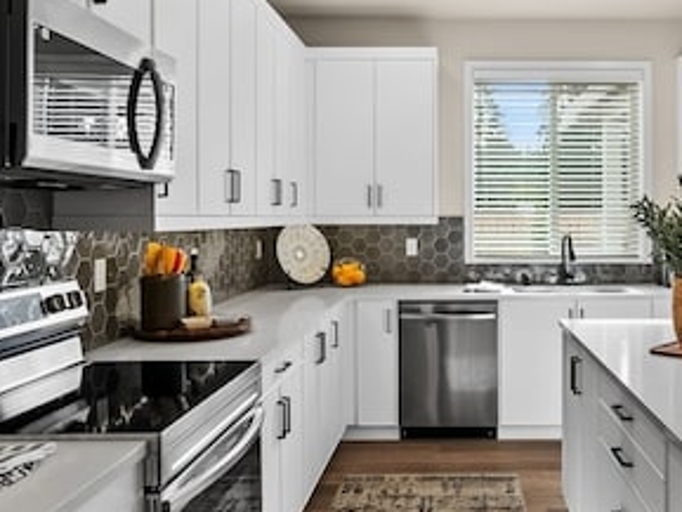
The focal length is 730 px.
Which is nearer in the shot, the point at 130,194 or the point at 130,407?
the point at 130,407

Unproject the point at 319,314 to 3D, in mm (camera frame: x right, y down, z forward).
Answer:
(-82, 274, 3515)

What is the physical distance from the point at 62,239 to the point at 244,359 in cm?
71

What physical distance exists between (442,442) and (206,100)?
2468mm

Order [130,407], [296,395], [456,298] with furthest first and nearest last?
[456,298] > [296,395] > [130,407]

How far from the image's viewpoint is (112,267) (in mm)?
2805

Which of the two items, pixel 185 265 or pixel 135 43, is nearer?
pixel 135 43

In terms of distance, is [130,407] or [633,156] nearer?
[130,407]

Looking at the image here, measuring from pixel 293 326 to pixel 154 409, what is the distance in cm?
131

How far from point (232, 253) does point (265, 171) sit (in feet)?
2.58

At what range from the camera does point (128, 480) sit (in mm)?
1556

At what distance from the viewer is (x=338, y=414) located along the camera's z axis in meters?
4.00

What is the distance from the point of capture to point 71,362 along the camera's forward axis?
230cm

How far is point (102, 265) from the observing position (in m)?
2.73

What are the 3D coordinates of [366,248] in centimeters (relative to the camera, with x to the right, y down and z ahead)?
(19, -5, 488)

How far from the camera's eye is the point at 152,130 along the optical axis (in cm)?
214

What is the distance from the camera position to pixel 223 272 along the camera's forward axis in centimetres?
408

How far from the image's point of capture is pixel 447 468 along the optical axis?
3842 mm

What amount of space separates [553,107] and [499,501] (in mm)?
2645

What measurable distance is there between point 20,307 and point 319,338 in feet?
5.29

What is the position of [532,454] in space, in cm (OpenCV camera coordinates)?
(107, 110, 400)

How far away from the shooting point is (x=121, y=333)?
2866 millimetres

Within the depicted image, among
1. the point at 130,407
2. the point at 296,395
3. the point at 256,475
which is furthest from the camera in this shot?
the point at 296,395
